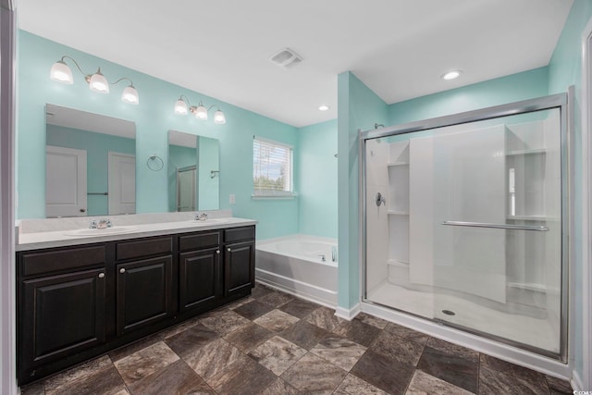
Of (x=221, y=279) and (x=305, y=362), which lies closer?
(x=305, y=362)

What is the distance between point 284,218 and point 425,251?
2200 mm

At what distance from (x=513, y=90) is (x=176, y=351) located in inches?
157

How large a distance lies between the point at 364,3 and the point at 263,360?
257 centimetres

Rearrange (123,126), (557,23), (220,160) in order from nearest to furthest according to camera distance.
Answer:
1. (557,23)
2. (123,126)
3. (220,160)

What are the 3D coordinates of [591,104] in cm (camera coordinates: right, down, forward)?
(161, -51, 126)

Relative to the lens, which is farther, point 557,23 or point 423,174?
point 423,174

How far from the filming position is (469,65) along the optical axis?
2.27 meters

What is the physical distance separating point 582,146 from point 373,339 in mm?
1901

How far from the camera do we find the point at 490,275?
2.16 meters

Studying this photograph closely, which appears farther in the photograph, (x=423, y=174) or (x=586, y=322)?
(x=423, y=174)

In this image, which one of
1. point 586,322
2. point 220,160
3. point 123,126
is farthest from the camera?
point 220,160

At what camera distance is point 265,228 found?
3684 mm

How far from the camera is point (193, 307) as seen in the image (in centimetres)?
219

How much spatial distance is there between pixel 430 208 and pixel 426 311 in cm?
101

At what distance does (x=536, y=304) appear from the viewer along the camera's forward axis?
1.88m

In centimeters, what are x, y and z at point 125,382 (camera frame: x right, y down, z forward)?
(-107, 116, 145)

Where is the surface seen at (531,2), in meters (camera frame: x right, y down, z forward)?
(1.55, -1.29, 1.53)

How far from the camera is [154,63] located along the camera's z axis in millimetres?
2225

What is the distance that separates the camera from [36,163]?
184 centimetres

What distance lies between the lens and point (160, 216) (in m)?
2.49

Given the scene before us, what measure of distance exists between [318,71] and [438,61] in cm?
114

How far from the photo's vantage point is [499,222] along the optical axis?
208cm
